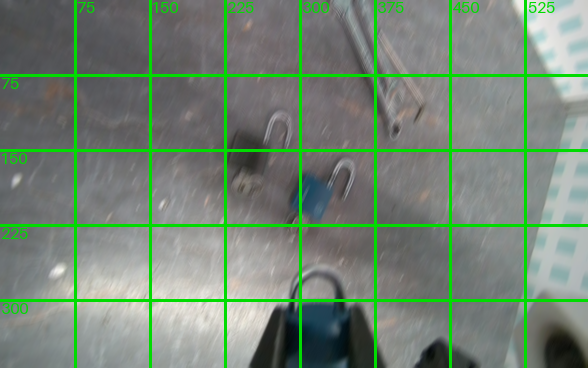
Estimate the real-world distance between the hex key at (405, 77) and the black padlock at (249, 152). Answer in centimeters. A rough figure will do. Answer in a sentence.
The estimated distance from the black padlock at (249, 152) to the hex key at (405, 77) is 22 centimetres.
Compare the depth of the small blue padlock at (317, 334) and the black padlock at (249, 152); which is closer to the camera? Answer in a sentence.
Between the black padlock at (249, 152) and the small blue padlock at (317, 334), the nearer to the camera turns out to be the small blue padlock.
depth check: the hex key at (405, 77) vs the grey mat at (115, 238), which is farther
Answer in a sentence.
Comparing the hex key at (405, 77) with the grey mat at (115, 238), the object at greater depth is the hex key.
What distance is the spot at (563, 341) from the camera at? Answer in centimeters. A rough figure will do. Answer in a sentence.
From where the picture was taken, the spot at (563, 341) is about 7 centimetres away.
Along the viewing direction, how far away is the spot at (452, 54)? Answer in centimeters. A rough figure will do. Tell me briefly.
The depth of the spot at (452, 54) is 33 centimetres.
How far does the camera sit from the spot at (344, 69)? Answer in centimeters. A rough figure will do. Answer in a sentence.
From where the picture was taken, the spot at (344, 69) is about 26 centimetres away.
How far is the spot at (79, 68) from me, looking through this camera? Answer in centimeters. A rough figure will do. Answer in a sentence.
The spot at (79, 68) lies at roughly 17 centimetres from the camera.
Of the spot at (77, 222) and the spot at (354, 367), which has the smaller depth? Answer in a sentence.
Of the two, the spot at (77, 222) and the spot at (354, 367), the one nearest the camera is the spot at (354, 367).
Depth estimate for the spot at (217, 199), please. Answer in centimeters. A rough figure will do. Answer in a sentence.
Along the camera's viewing axis, the spot at (217, 199) is 21 centimetres out.
